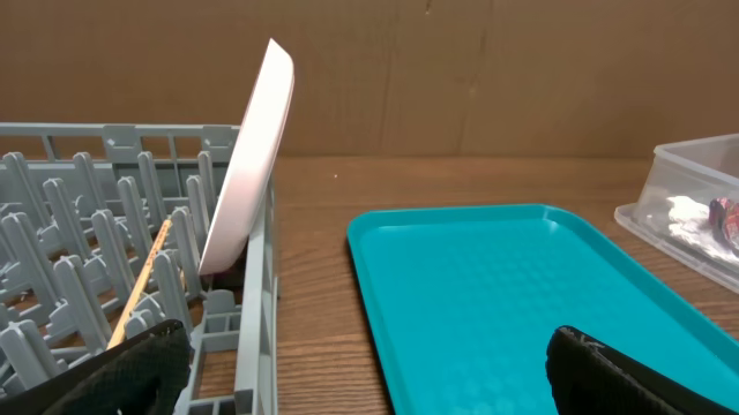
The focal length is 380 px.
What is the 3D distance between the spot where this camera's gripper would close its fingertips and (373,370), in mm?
202

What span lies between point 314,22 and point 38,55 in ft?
1.17

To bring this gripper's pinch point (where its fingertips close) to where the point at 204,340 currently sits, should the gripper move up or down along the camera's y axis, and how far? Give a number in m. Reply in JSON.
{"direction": "down", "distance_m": 0.061}

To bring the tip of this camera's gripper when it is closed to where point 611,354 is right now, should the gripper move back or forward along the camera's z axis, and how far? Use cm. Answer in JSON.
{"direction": "back", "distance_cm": 2.0}

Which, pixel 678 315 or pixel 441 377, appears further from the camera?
pixel 678 315

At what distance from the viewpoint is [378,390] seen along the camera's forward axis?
264mm

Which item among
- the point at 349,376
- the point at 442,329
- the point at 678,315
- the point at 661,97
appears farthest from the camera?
the point at 661,97

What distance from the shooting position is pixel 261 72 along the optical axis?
0.717ft

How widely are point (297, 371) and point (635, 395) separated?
0.24m

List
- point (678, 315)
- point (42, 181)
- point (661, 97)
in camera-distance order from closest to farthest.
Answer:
point (678, 315)
point (42, 181)
point (661, 97)

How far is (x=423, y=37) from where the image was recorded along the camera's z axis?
1.794 feet

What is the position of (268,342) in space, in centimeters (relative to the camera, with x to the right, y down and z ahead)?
(-5.8, 7.6, 21.2)

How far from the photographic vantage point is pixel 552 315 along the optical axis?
0.34m

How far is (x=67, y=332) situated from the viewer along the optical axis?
26.3 centimetres

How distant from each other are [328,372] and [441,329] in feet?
0.34

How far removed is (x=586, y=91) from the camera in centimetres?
64.8

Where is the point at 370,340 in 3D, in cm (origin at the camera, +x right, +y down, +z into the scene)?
(-0.1, 10.6, 30.2)

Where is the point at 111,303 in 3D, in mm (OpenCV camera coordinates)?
(-200, 73, 287)

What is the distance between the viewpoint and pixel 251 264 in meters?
0.21

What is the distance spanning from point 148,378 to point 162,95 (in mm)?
549

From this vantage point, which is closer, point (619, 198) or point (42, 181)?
point (42, 181)

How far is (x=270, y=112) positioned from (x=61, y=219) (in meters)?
0.23

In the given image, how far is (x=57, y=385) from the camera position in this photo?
0.06 metres

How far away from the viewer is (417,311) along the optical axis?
334 millimetres

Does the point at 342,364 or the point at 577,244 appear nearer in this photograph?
the point at 342,364

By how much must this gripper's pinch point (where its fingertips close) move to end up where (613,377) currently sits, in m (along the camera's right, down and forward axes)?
(0.048, -0.001, -0.024)

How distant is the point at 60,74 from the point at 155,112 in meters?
0.12
